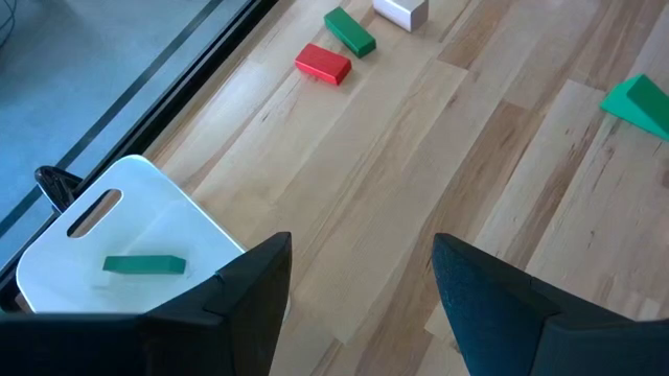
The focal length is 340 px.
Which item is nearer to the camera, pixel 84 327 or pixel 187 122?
pixel 84 327

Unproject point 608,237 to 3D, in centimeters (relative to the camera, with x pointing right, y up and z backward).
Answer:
(22.2, -3.8, -27.3)

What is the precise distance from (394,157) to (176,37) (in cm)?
192.0

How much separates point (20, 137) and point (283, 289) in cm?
235.5

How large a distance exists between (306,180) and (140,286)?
0.635 ft

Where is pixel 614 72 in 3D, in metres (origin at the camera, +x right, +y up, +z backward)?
(0.270, 0.115, -0.326)

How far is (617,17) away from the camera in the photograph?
1.142 ft

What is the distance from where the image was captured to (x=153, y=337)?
35 mm

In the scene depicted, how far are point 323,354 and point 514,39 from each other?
0.372 metres

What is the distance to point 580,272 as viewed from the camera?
267 mm

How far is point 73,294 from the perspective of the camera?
299 millimetres

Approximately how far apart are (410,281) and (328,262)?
0.243 ft

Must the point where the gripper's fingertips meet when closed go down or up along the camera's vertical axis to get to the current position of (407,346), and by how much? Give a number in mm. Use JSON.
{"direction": "down", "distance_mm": 106}

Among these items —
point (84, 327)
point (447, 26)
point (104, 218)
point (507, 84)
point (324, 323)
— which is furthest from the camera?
point (447, 26)

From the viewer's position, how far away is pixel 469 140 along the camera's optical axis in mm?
328

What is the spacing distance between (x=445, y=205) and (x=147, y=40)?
2.097 m

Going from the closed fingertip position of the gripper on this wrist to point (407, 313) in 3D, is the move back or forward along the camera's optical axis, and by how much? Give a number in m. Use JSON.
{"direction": "forward", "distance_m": 0.171}

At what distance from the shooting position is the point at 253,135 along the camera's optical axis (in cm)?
38.1

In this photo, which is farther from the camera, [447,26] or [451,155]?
[447,26]

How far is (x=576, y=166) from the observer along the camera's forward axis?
299 mm

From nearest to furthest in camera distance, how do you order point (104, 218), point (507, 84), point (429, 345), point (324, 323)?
point (429, 345) → point (324, 323) → point (104, 218) → point (507, 84)

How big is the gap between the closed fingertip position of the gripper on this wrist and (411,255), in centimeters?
20.0

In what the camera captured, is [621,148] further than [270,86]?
No

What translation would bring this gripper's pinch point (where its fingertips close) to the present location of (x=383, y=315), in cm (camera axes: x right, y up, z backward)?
(2.9, -8.6, -17.4)

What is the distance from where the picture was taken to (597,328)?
0.050 metres

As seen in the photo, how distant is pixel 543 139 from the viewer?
314mm

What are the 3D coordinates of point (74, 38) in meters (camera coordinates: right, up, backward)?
(-1.551, 0.907, -1.983)
